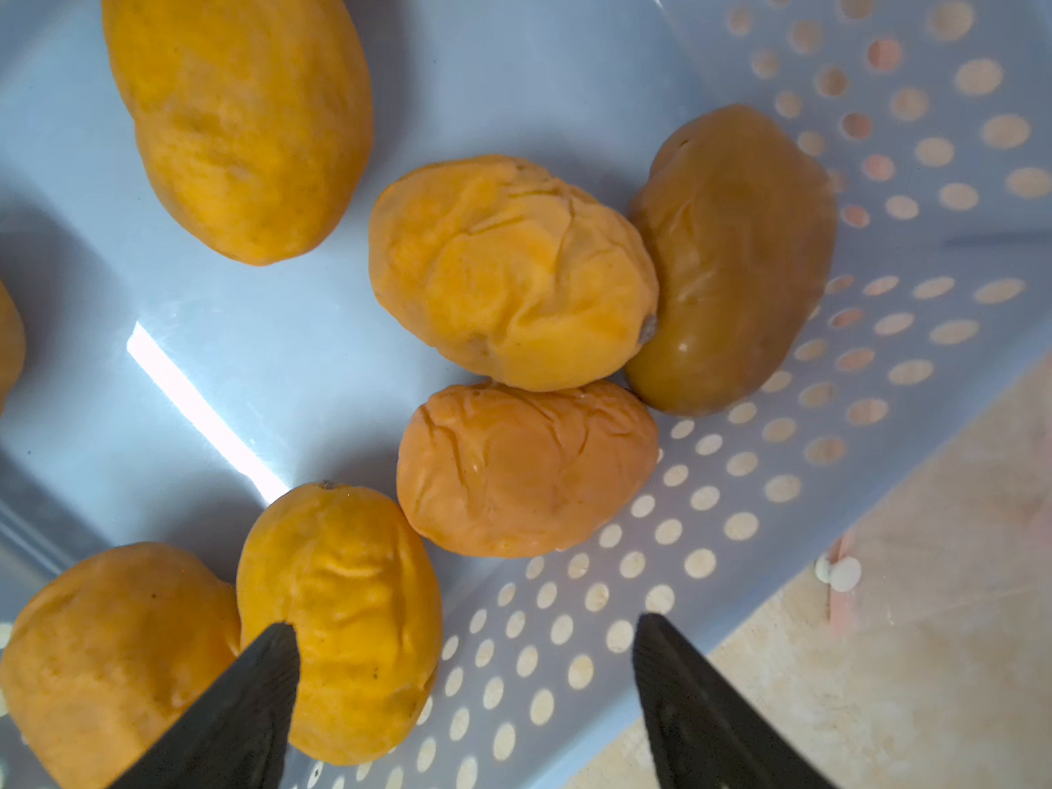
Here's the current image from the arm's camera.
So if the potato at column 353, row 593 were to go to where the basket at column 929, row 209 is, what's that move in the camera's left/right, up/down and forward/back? 16.4 cm right / 10.3 cm up / 0.7 cm back
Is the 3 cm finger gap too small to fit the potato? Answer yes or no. yes
